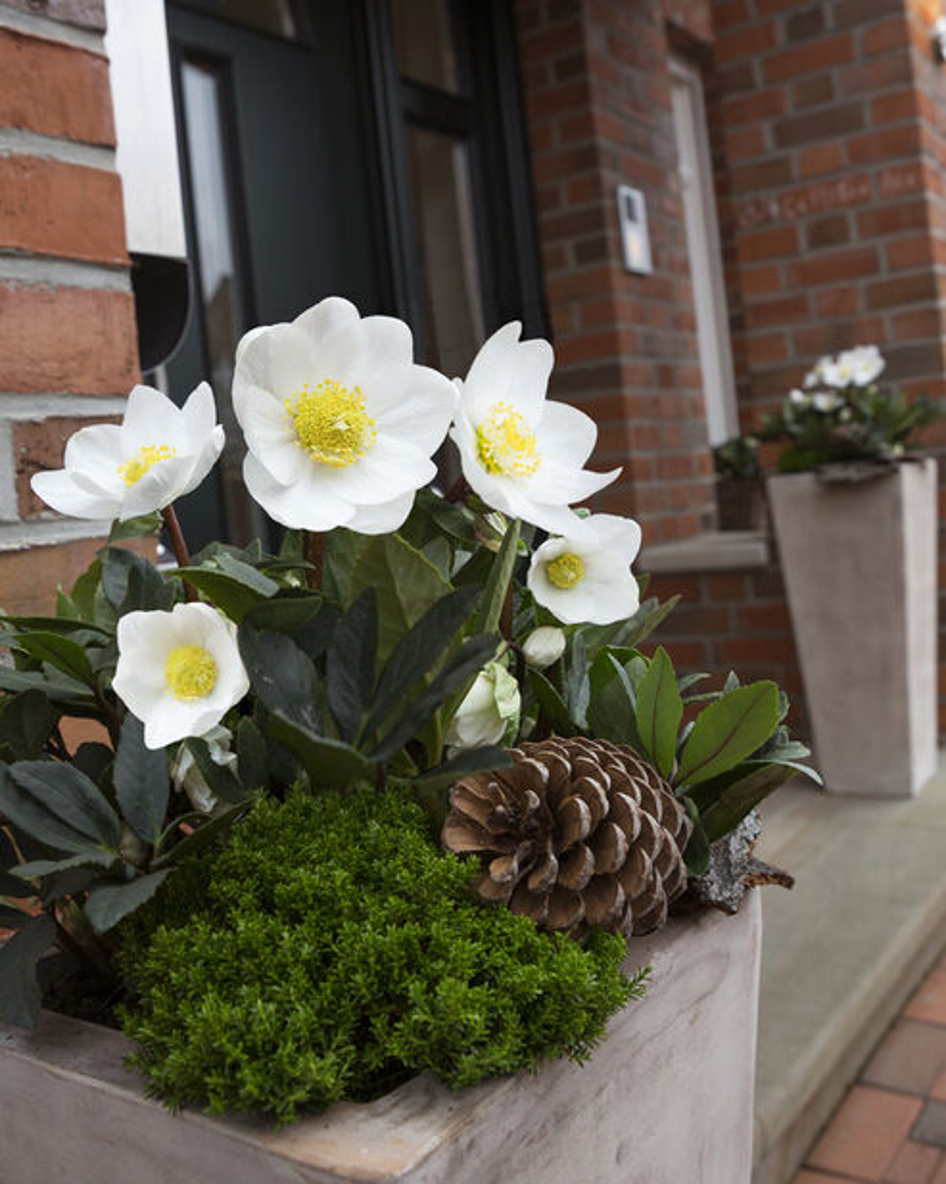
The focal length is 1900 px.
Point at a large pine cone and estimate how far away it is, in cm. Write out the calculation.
Location: (574, 835)
Edge pixels: (451, 803), (685, 868)
Size in the image = √((685 − 451)² + (868 − 803)²) = 243 px
Actual size ≈ 12.0 cm
Depth = focal length × actual size / size in the image = 1900 × 12.0 / 243 = 93.8 cm
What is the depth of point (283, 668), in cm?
92.7
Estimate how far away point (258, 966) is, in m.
0.902
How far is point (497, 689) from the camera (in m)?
0.956
